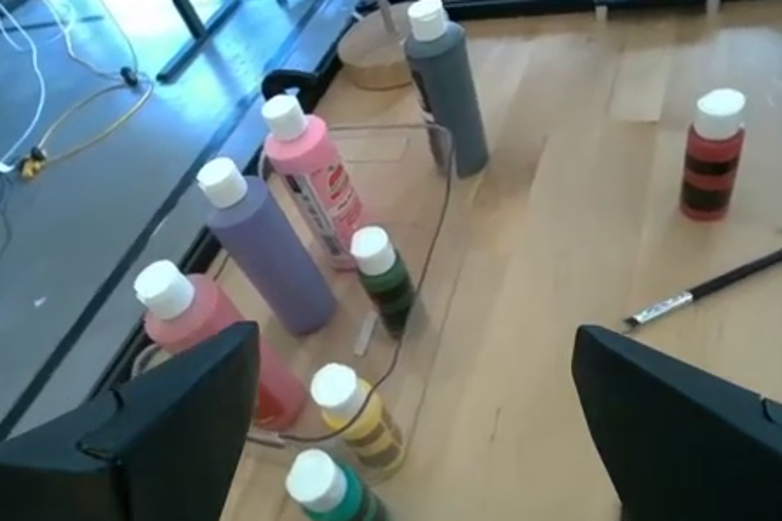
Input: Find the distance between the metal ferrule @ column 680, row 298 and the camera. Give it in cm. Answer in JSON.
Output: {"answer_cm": 38.5}
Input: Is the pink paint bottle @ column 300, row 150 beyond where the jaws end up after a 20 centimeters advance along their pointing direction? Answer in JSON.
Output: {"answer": true}
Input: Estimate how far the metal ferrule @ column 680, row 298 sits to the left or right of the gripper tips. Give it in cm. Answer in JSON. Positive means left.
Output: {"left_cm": -20.7}
